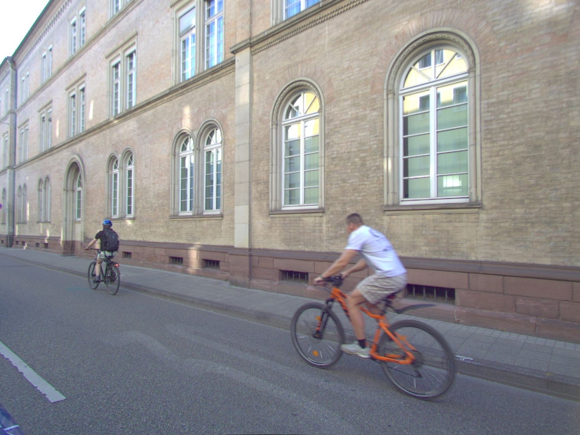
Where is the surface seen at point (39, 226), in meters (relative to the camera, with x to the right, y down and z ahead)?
(-15.68, 0.57, 21.76)

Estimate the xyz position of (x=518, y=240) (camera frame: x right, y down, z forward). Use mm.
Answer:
(3206, 318, 5288)

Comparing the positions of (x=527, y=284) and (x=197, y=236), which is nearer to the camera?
(x=527, y=284)

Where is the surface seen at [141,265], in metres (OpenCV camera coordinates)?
(-5.36, 1.70, 12.74)

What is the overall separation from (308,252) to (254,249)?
5.45 ft

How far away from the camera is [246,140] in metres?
8.88

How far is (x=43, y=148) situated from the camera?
22.5 m

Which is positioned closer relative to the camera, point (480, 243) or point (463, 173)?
point (480, 243)

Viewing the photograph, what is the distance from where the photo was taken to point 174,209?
464 inches

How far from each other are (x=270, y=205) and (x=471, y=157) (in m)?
4.16

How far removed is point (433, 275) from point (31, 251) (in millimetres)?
25091

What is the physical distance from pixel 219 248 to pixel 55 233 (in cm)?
1488

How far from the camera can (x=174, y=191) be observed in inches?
463

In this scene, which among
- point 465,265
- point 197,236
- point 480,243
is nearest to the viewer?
point 465,265

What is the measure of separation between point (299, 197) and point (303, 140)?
4.57 feet

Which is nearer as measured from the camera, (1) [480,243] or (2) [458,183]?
(1) [480,243]

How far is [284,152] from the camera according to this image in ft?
27.9

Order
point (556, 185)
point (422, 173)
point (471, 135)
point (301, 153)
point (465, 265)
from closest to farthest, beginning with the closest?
point (465, 265) < point (556, 185) < point (471, 135) < point (422, 173) < point (301, 153)

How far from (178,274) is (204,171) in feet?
10.5

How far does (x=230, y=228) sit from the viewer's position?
984 cm

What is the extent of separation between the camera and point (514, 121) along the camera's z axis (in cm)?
534

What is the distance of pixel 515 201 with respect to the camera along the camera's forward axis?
5.31m

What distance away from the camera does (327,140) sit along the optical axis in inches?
292
